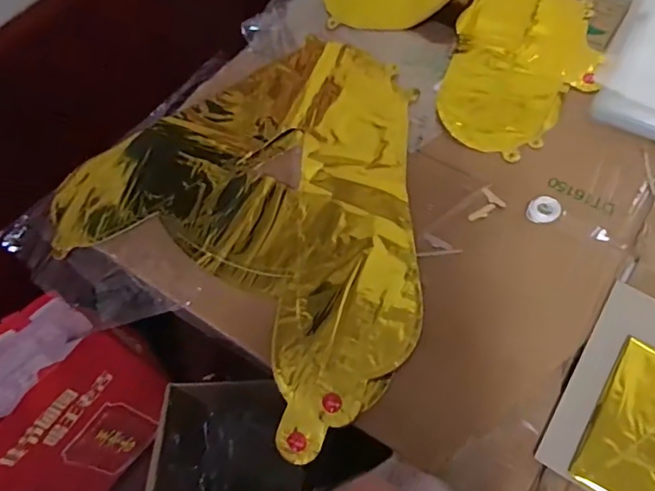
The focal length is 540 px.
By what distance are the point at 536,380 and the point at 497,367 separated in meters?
0.031

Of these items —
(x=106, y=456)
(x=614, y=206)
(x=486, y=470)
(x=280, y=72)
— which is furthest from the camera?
(x=106, y=456)

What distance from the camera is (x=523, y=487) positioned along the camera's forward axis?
1.293 ft

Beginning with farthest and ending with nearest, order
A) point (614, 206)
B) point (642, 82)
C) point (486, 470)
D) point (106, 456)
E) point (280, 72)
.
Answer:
point (106, 456) > point (280, 72) > point (642, 82) > point (614, 206) > point (486, 470)

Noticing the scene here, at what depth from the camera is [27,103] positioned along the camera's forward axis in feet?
2.926

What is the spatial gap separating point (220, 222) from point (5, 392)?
74.7cm

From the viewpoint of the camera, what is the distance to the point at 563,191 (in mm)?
490

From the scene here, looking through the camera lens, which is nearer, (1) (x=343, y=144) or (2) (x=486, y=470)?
(2) (x=486, y=470)

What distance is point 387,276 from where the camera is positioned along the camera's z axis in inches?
18.47

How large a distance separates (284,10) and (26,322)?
0.708 meters

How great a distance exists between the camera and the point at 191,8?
969 millimetres

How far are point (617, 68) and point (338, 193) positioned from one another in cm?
32.1

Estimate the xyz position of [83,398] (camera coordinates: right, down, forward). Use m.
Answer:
(-0.415, 0.259, 0.964)

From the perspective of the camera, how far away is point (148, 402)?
3.741ft

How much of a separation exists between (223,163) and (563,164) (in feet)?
1.109

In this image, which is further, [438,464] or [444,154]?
[444,154]

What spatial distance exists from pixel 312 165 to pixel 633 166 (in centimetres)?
31.0

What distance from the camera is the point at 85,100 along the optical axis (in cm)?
96.9

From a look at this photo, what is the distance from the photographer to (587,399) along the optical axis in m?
0.409

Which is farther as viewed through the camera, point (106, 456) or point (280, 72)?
point (106, 456)

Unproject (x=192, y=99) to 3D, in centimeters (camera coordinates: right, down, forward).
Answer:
(-15.2, -16.5, 61.4)

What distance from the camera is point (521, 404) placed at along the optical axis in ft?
1.359

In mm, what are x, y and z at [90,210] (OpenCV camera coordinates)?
(-241, -36, 568)
